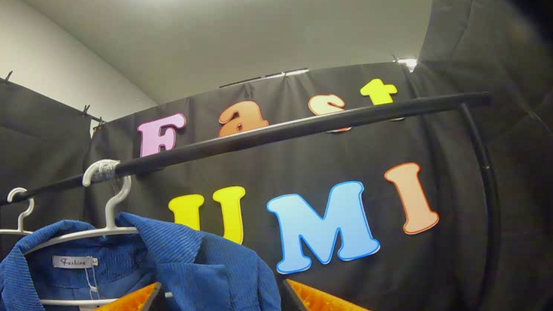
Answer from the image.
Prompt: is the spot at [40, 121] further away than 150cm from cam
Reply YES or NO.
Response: NO.

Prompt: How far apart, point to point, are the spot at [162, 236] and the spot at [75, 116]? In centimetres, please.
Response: 132.6cm.

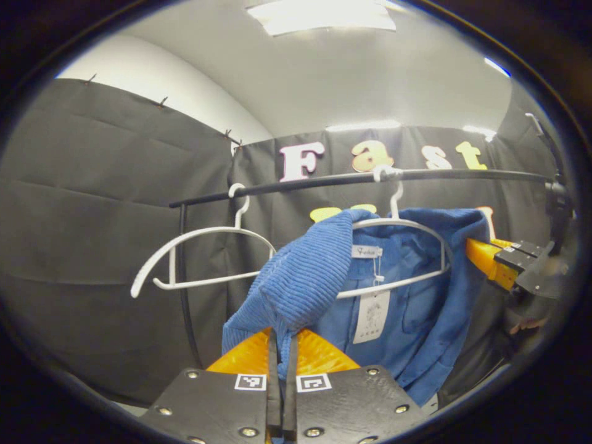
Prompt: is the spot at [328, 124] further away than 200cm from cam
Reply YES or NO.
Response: YES.

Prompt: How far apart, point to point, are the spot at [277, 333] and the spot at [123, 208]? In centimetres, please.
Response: 85.2cm.

